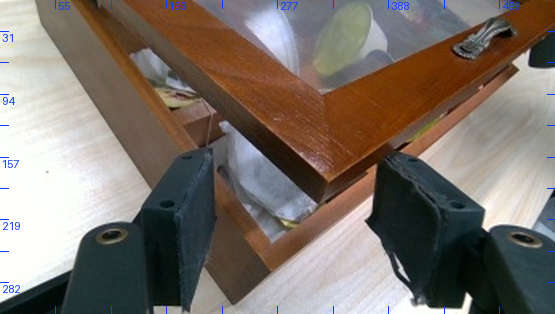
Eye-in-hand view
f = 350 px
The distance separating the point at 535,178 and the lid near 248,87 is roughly 28.7 cm.
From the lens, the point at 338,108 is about 9.2 cm away.
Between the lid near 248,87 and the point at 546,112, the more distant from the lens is the point at 546,112.
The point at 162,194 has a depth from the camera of 7.6 cm.
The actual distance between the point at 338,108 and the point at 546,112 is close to 36.6 cm.
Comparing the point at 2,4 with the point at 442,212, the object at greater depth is the point at 2,4.
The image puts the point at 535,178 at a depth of 28.0 cm.
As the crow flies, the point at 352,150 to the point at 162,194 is 4.4 cm.
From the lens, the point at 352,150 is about 8.2 cm away.
